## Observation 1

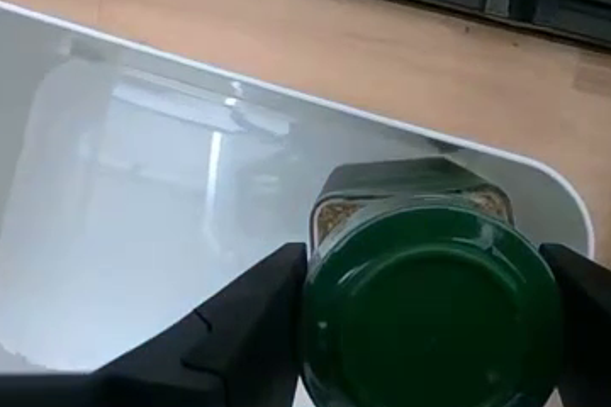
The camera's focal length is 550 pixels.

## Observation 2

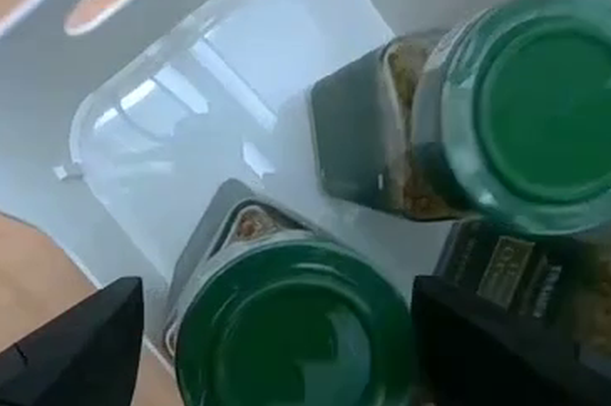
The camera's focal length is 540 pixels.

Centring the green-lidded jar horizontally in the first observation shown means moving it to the left.
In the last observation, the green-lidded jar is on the right.
